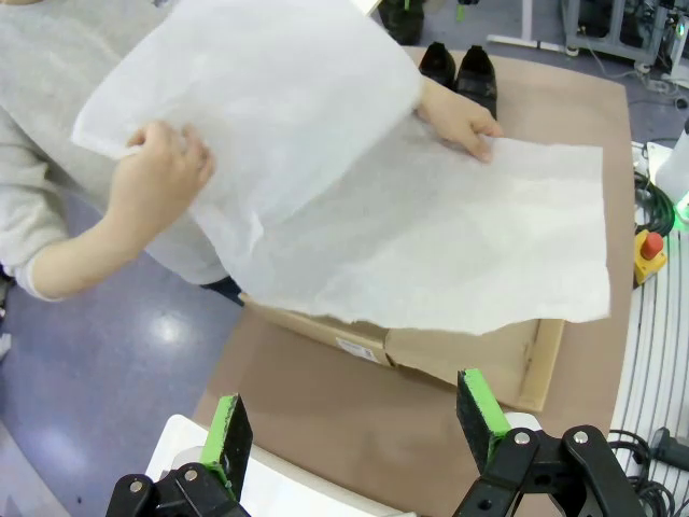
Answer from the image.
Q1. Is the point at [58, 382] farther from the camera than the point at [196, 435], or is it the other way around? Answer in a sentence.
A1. Comparing the point at [196, 435] and the point at [58, 382], the more distant object is the point at [58, 382].

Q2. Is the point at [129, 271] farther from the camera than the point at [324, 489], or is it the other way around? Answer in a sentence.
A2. Comparing the point at [324, 489] and the point at [129, 271], the more distant object is the point at [129, 271].

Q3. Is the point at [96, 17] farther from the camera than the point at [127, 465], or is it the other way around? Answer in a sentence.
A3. Comparing the point at [127, 465] and the point at [96, 17], the more distant object is the point at [127, 465].

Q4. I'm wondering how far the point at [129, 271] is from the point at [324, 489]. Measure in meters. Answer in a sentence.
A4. The Euclidean distance from the point at [324, 489] to the point at [129, 271] measures 2.13 m.

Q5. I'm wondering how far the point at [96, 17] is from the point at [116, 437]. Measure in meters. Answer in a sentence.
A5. A string stretched from the point at [116, 437] to the point at [96, 17] would measure 1.97 m.

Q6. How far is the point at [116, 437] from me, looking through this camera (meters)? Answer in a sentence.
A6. The point at [116, 437] sits 1.65 m from the camera.

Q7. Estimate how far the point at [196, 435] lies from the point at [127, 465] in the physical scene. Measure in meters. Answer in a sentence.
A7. The actual distance between the point at [127, 465] and the point at [196, 435] is close to 1.67 m.

